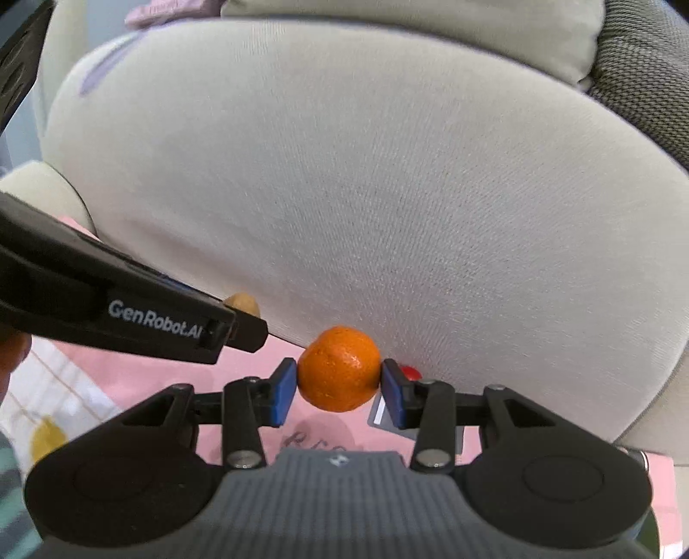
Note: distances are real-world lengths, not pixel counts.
Query: Please give distance of the point at (200, 228) from the point at (466, 171).
Result: Approximately 212 millimeters.
Query: How far back is the point at (245, 210) relative to the round orange mandarin at (339, 369), as seen by the camera?
Result: Depth difference is 106 millimeters.
Query: Has the point at (200, 228) got more than 590 millimeters of space between it and the camera? (yes/no)
Result: No.
Query: depth of the point at (511, 346)
Result: About 219 millimeters.
